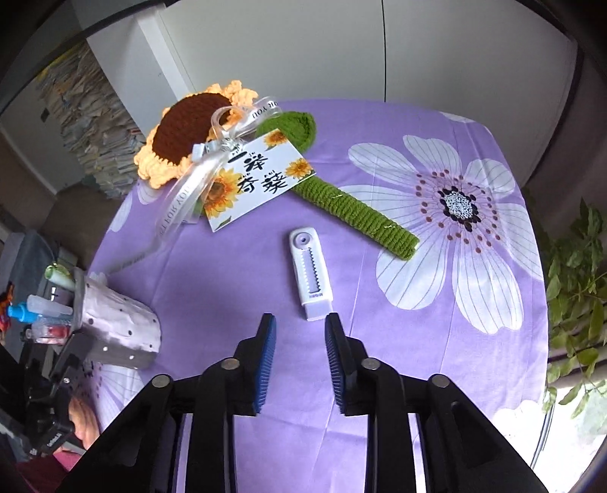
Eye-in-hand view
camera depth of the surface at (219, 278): 202 mm
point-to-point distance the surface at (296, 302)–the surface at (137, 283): 186 mm
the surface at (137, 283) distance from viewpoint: 218 mm
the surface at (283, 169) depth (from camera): 208 mm
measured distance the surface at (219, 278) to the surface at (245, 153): 133 mm
